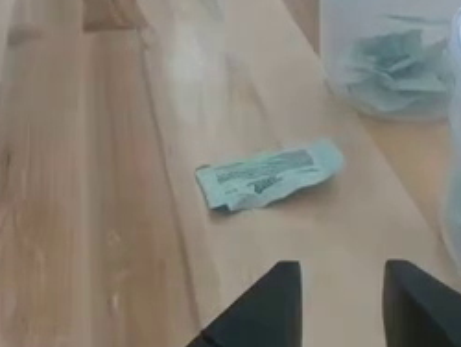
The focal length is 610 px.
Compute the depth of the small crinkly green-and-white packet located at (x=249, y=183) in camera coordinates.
0.260 m
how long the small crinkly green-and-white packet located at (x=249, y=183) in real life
0.065 m
